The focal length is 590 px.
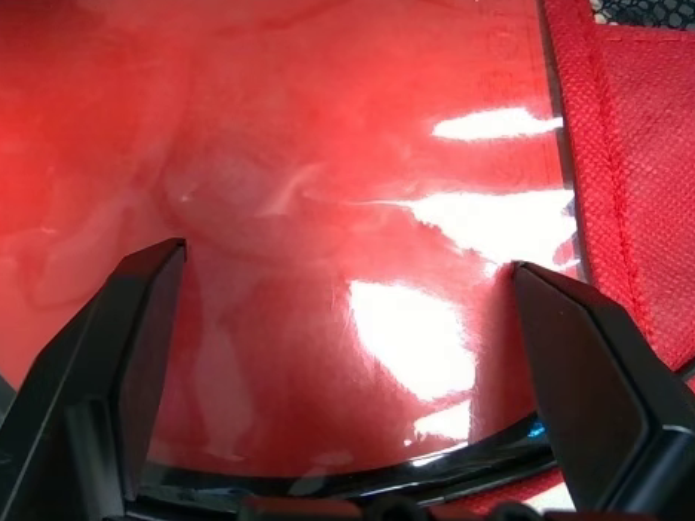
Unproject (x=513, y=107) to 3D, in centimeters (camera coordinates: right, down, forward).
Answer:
(4.5, -4.2, 16.2)

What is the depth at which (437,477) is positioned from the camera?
144 millimetres

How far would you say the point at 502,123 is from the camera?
0.161 meters

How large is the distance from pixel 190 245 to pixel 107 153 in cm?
3.4

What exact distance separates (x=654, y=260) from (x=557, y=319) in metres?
0.060

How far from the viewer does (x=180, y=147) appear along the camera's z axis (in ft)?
0.499

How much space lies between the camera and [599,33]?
0.542 feet

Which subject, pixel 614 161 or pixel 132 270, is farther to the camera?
pixel 614 161

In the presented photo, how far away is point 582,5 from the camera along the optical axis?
0.166 metres

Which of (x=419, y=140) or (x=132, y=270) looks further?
(x=419, y=140)

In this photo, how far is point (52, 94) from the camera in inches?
5.98

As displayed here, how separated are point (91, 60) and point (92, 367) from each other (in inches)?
4.06

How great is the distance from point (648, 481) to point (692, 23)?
0.138 m

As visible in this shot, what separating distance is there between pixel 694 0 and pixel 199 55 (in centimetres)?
14.0

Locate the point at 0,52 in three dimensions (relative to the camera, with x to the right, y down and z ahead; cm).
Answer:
(-9.5, -5.7, 15.1)

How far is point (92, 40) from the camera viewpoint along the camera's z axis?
155mm

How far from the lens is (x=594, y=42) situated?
0.540 feet

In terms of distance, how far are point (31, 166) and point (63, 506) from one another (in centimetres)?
10.2

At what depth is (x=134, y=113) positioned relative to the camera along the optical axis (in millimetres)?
153

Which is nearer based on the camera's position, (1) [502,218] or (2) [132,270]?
(2) [132,270]

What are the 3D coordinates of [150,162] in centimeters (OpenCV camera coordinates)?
(-5.2, -2.6, 15.1)
